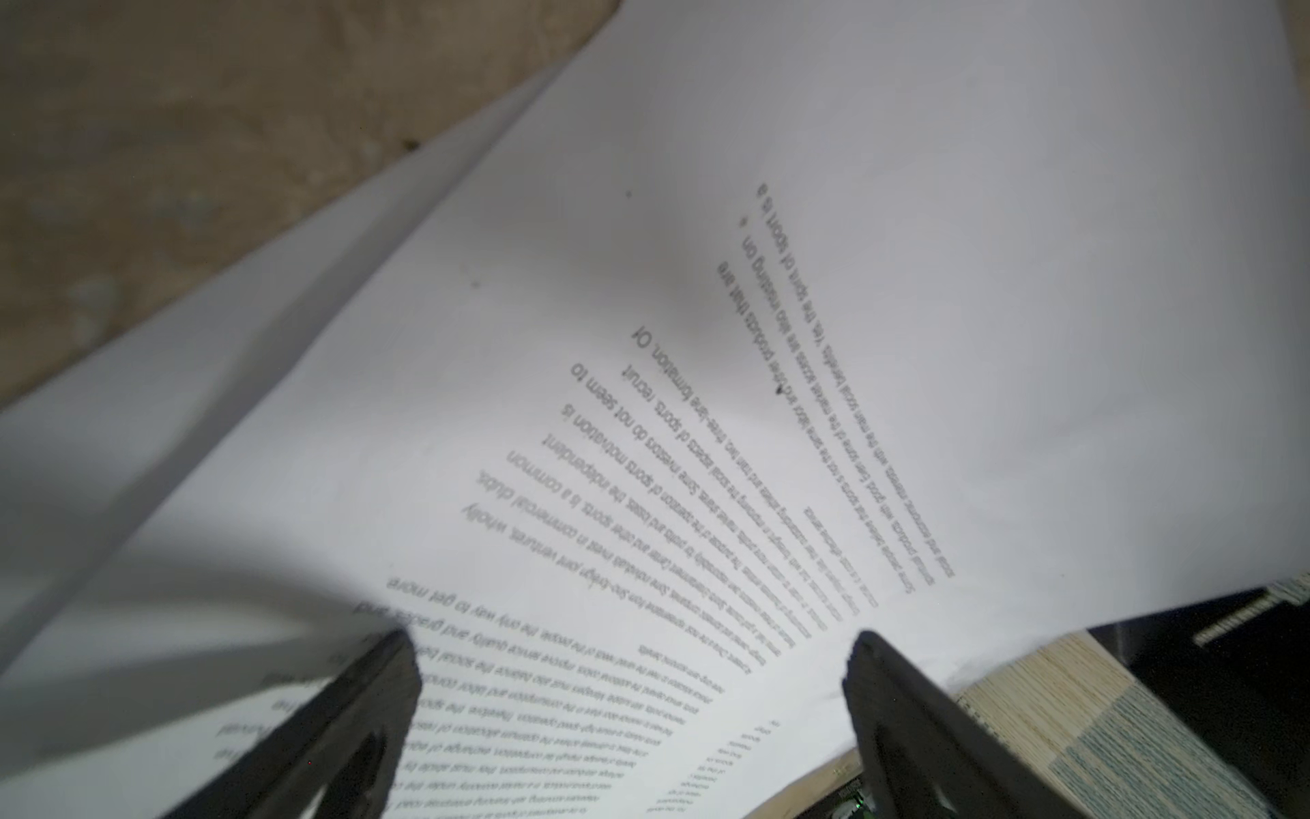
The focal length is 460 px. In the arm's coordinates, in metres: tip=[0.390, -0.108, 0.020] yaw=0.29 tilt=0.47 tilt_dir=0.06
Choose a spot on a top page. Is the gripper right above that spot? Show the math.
Top page: pixel (708, 319)
Spot straight below the gripper: (609, 617)
Error right in the picture ≈ 0.018 m
Error up in the picture ≈ 0.064 m
Picture right, in the arm's axes = (cos(yaw), sin(yaw)) = (cos(0.29), sin(0.29)) = (0.958, 0.286)
Picture up, in the arm's axes = (-sin(yaw), cos(yaw)) = (-0.286, 0.958)
Move = error right * picture right + error up * picture up = 0.018 * (0.958, 0.286) + 0.064 * (-0.286, 0.958) = (-0.001, 0.066) m
Goal = tip + move = (0.390, -0.108) + (-0.001, 0.066) = (0.389, -0.042) m
Length of the move = sqrt((-0.001)^2 + 0.066^2) = 0.066 m
Lined up (within 0.02 m)? 0.066 >= 0.02, so no
